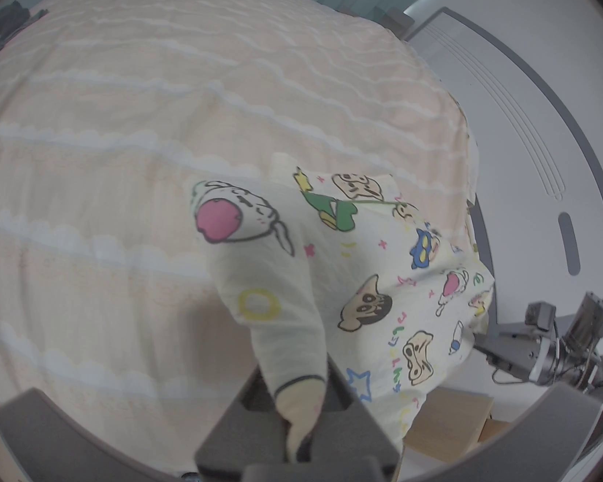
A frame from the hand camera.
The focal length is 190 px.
Along the optical axis, the surface at (214, 107) is offset behind the surface at (191, 245) by 1 in.
Along the optical axis, the surface at (270, 110) is offset behind the surface at (329, 216) by 2 in.
The distance from the camera to the surface at (444, 312) is 5 in.
The vector from the surface at (329, 216) to the surface at (270, 110) has a length of 5 in.
The distance between the camera and the surface at (254, 132) comes out to 6 in.
The camera sees the surface at (298, 135) at a depth of 7 in.
Measured point to point, the surface at (298, 135) and the surface at (191, 245) are 6 in apart.
